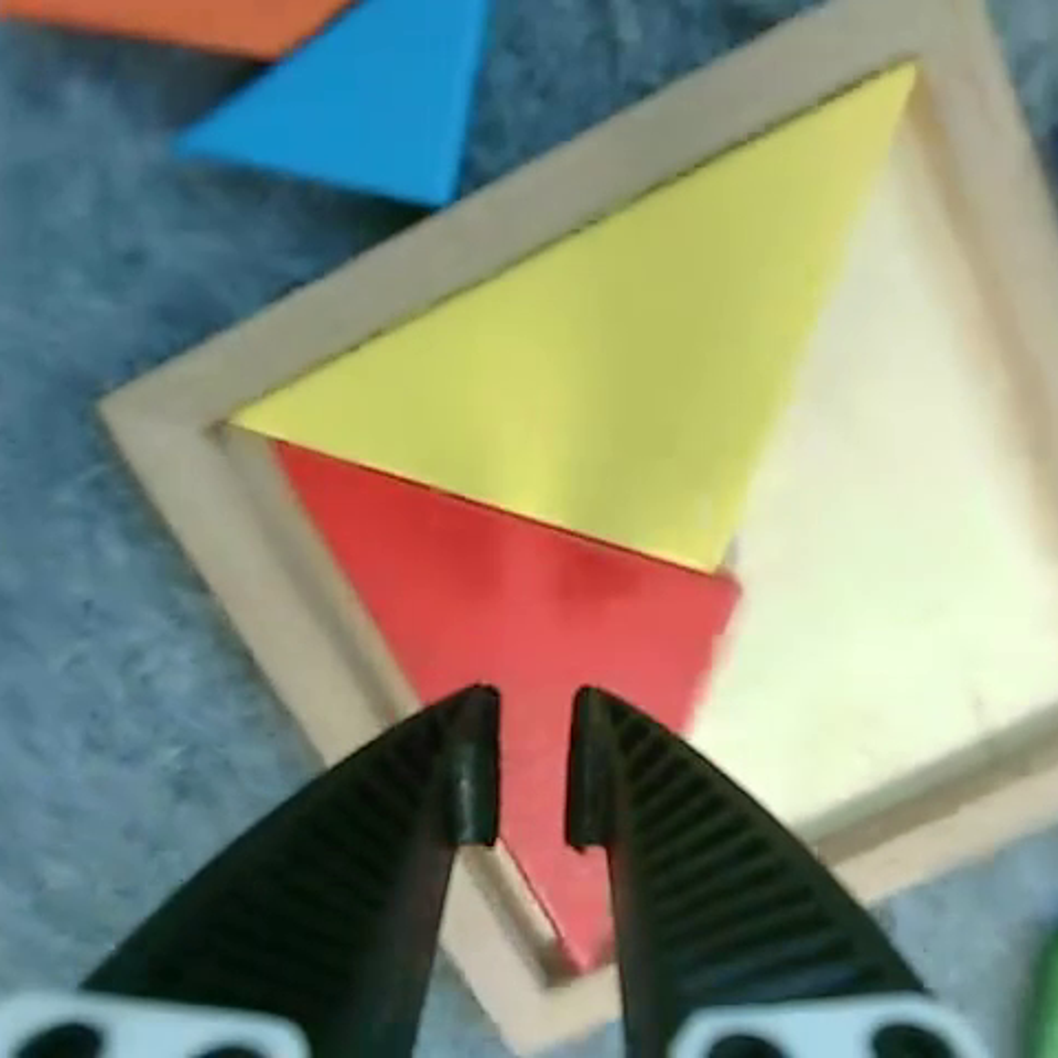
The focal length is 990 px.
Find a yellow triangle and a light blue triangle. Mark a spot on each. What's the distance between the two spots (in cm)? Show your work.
Yellow triangle: at (596, 391), depth: about 13.0 cm
Light blue triangle: at (362, 111), depth: about 12.1 cm
Difference across the image: about 4.3 cm
Depth difference = 13.0 - 12.1 = 0.9 cm
Distance = sqrt(difference across the image^2 + depth difference^2) = sqrt(4.3^2 + 0.9^2) = 4.4 cm
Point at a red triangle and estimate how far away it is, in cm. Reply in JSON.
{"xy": [479, 594], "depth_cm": 13.8}
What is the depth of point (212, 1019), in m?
0.073
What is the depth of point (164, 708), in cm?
15.1
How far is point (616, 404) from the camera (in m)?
0.131
